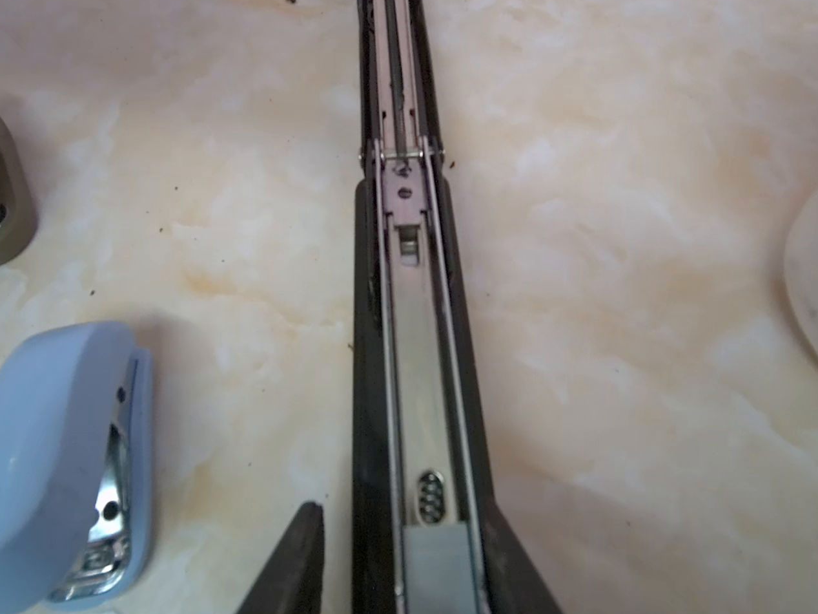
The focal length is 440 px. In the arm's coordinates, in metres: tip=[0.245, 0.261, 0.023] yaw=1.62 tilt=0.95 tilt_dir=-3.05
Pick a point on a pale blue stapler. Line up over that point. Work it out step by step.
Pale blue stapler: at (33, 527)
Going straight down, the gripper lands at: (389, 523)
Offset right in the picture: about -0.065 m
Offset up in the picture: about 0.000 m
Picture right, in the arm's axes = (cos(yaw), sin(yaw)) = (cos(1.62), sin(1.62)) = (-0.049, 0.999)
Picture up, in the arm's axes = (-sin(yaw), cos(yaw)) = (-0.999, -0.049)
Move = offset right * picture right + offset up * picture up = -0.065 * (-0.049, 0.999) + 0.000 * (-0.999, -0.049) = (0.003, -0.065) m
Target = tip + move = (0.245, 0.261) + (0.003, -0.065) = (0.248, 0.196) m
Length of the move = sqrt(0.003^2 + (-0.065)^2) = 0.065 m
Lined up already (within 0.02 m)? 0.065 >= 0.02, so no
